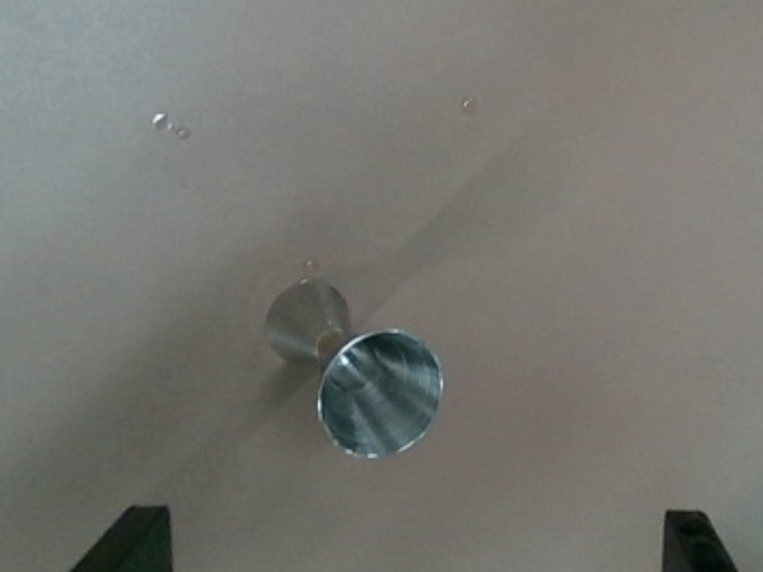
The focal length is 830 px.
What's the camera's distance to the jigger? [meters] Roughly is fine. 0.31 m
